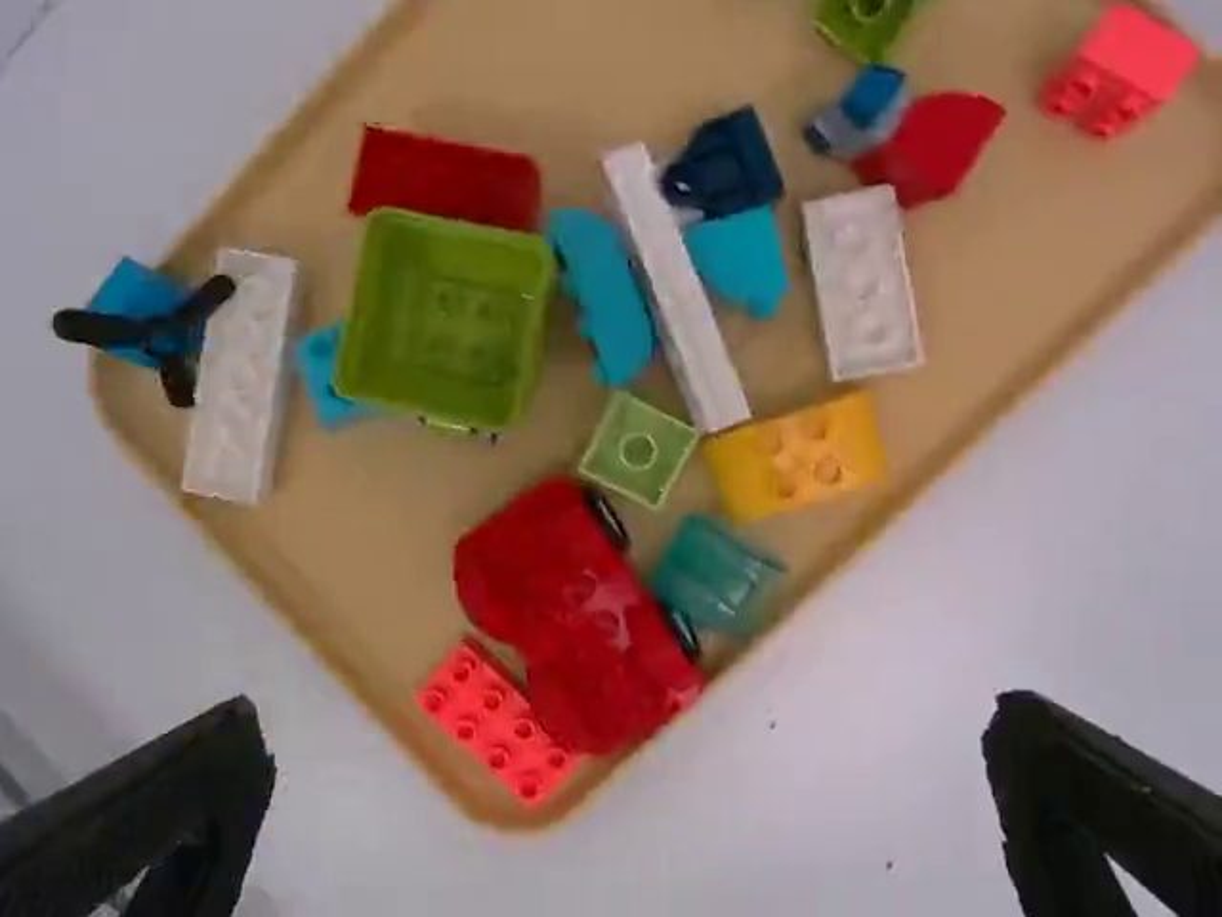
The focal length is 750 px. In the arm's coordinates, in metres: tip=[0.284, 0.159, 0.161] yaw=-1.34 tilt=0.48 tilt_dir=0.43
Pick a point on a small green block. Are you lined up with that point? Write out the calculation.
Small green block: pixel (640, 449)
Going straight down, the gripper lands at: (680, 569)
Error right in the picture ≈ -0.012 m
Error up in the picture ≈ 0.043 m
Picture right, in the arm's axes = (cos(yaw), sin(yaw)) = (cos(-1.34), sin(-1.34)) = (0.229, -0.973)
Picture up, in the arm's axes = (-sin(yaw), cos(yaw)) = (0.973, 0.229)
Move = error right × picture right + error up × picture up = -0.012 × (0.229, -0.973) + 0.043 × (0.973, 0.229) = (0.039, 0.022) m
New position = tip + move = (0.284, 0.159) + (0.039, 0.022) = (0.323, 0.181) m
Distance to move = √(0.039² + 0.022²) = 0.045 m
Lined up (within 0.02 m)? 0.045 ≥ 0.02, so no
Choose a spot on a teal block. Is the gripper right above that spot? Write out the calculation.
Teal block: pixel (716, 575)
Going straight down, the gripper lands at: (680, 569)
Error right in the picture ≈ 0.014 m
Error up in the picture ≈ -0.002 m
Picture right, in the arm's axes = (cos(yaw), sin(yaw)) = (cos(-1.34), sin(-1.34)) = (0.229, -0.973)
Picture up, in the arm's axes = (-sin(yaw), cos(yaw)) = (0.973, 0.229)
Move = error right × picture right + error up × picture up = 0.014 × (0.229, -0.973) + (-0.002) × (0.973, 0.229) = (0.001, -0.014) m
New position = tip + move = (0.284, 0.159) + (0.001, -0.014) = (0.285, 0.145) m
Distance to move = √(0.001² + (-0.014)²) = 0.014 m
Lined up (within 0.02 m)? 0.014 < 0.02, so yes
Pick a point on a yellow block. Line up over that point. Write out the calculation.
Yellow block: pixel (800, 461)
Going straight down, the gripper lands at: (680, 569)
Error right in the picture ≈ 0.043 m
Error up in the picture ≈ 0.039 m
Picture right, in the arm's axes = (cos(yaw), sin(yaw)) = (cos(-1.34), sin(-1.34)) = (0.229, -0.973)
Picture up, in the arm's axes = (-sin(yaw), cos(yaw)) = (0.973, 0.229)
Move = error right × picture right + error up × picture up = 0.043 × (0.229, -0.973) + 0.039 × (0.973, 0.229) = (0.048, -0.033) m
New position = tip + move = (0.284, 0.159) + (0.048, -0.033) = (0.332, 0.126) m
Distance to move = √(0.048² + (-0.033)²) = 0.058 m
Lined up to begin with (within 0.02 m)? 0.058 ≥ 0.02, so no
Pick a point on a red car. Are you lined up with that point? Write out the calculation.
Red car: pixel (575, 612)
Going straight down, the gripper lands at: (680, 569)
Error right in the picture ≈ -0.036 m
Error up in the picture ≈ -0.013 m
Picture right, in the arm's axes = (cos(yaw), sin(yaw)) = (cos(-1.34), sin(-1.34)) = (0.229, -0.973)
Picture up, in the arm's axes = (-sin(yaw), cos(yaw)) = (0.973, 0.229)
Move = error right × picture right + error up × picture up = -0.036 × (0.229, -0.973) + (-0.013) × (0.973, 0.229) = (-0.021, 0.032) m
New position = tip + move = (0.284, 0.159) + (-0.021, 0.032) = (0.263, 0.191) m
Distance to move = √((-0.021)² + 0.032²) = 0.038 m
Lined up (within 0.02 m)? 0.038 ≥ 0.02, so no
